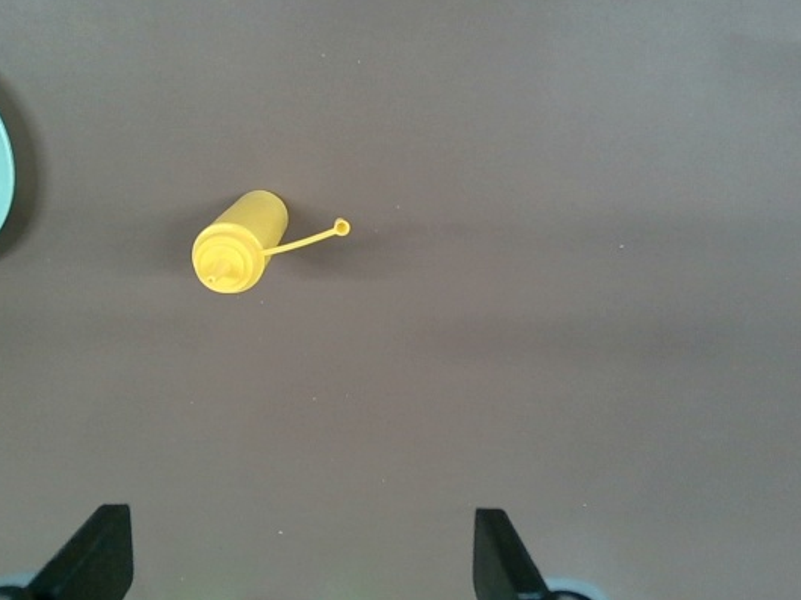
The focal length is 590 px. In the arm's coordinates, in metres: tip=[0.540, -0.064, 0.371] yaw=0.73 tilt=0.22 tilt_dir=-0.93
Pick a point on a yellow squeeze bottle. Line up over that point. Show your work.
Yellow squeeze bottle: pixel (233, 247)
Going straight down, the gripper lands at: (337, 238)
Offset right in the image ≈ -0.062 m
Offset up in the image ≈ 0.026 m
Image right, in the arm's axes = (cos(yaw), sin(yaw)) = (cos(0.73), sin(0.73)) = (0.745, 0.667)
Image up, in the arm's axes = (-sin(yaw), cos(yaw)) = (-0.667, 0.745)
Move = offset right × image right + offset up × image up = -0.062 × (0.745, 0.667) + 0.026 × (-0.667, 0.745) = (-0.064, -0.022) m
Target = tip + move = (0.540, -0.064) + (-0.064, -0.022) = (0.476, -0.086) m
Length of the move = √((-0.064)² + (-0.022)²) = 0.068 m
Lined up already (within 0.02 m)? 0.068 ≥ 0.02, so no
